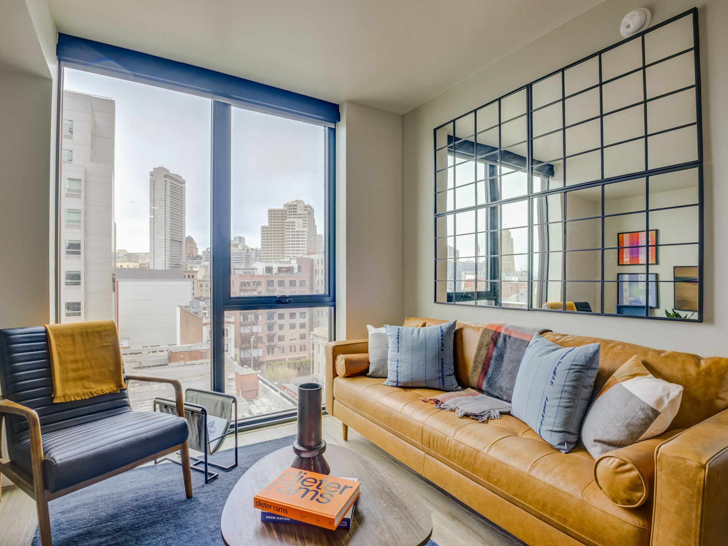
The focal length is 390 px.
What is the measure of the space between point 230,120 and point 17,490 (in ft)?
9.01

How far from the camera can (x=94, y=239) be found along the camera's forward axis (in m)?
2.52

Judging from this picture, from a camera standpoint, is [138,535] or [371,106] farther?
[371,106]

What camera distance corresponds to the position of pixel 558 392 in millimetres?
1778

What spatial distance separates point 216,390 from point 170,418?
40.4 inches

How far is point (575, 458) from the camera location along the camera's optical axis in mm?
1556

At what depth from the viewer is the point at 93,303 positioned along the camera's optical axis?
251 cm

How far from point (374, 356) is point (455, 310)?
0.83 meters

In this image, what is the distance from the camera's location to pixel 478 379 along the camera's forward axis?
2476 millimetres

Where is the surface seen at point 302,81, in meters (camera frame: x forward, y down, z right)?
(3.07, -1.52, -0.50)

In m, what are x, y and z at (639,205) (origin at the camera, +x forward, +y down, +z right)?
(2.14, -0.36, 1.46)

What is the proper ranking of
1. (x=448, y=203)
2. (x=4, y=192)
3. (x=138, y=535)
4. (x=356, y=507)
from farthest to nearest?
(x=448, y=203) → (x=4, y=192) → (x=138, y=535) → (x=356, y=507)

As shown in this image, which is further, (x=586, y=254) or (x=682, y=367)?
(x=586, y=254)

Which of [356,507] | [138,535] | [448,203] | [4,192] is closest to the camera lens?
[356,507]

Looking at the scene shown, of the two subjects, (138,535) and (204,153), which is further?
(204,153)

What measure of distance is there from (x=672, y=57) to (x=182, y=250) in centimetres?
313

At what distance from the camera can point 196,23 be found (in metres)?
2.33

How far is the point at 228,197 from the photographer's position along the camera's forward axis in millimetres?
3008

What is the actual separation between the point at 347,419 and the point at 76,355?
1674mm

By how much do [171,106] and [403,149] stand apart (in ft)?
6.65

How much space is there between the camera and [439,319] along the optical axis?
10.8 ft

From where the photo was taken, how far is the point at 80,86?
98.7 inches

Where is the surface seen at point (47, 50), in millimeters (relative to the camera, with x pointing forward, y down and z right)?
(2108, -1252, -1783)
